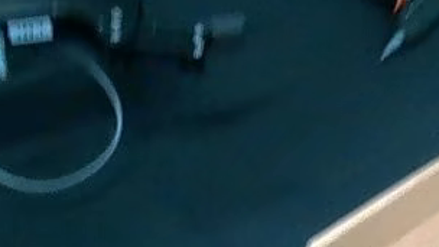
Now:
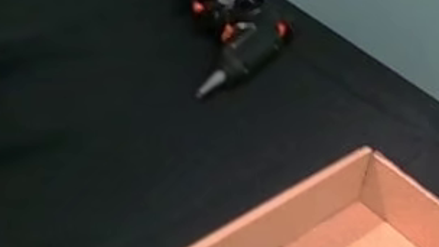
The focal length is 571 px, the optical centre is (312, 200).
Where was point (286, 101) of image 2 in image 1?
out of view
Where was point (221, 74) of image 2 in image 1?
[401, 35]
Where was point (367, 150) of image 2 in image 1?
out of view
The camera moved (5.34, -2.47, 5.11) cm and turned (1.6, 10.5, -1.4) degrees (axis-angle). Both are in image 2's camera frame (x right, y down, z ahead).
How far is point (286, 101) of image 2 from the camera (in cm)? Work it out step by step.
Match in image 1: out of view, so can't triangulate
Depth by eye: about 41.7 cm
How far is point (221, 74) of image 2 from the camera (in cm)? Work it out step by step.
Match in image 1: (401, 35)
Lens distortion: small
Without the rotation = (401, 35) rotated by (-1.6, -10.5, 1.4) degrees = (299, 55)
Parallax in x = 299 - 221 = 78 px
Pixels from centre = 299 - 312 = -13 px
Depth = (focal length * move right - pixels from centre * move ahead) / parallax = (571 * 5.34 - (-13) * 5.11) / 78 = (3049.14 - (-66.43)) / 78 = 3115.57 / 78 = 39.9 cm
